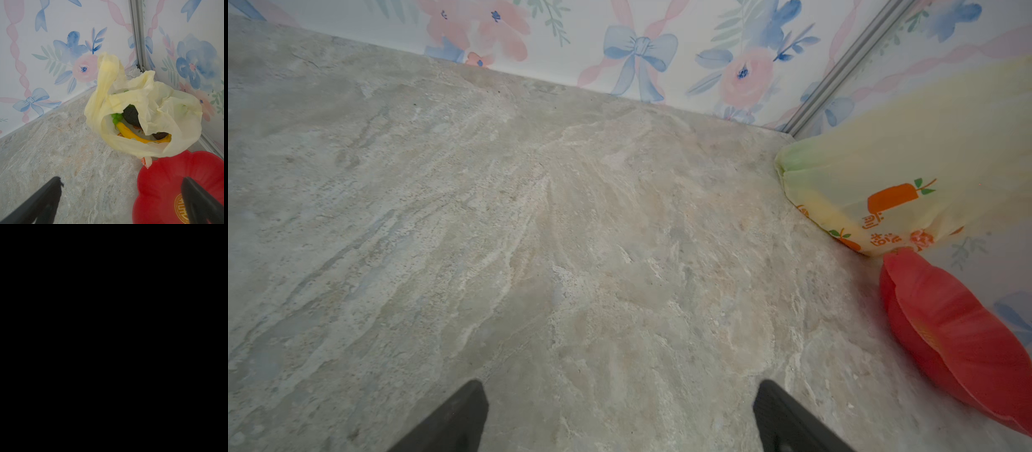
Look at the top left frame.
1. How far is the plate at pixel x=204, y=174 from the end effector fingertips?
[A] 61.8 cm [B] 120.3 cm [C] 31.7 cm
C
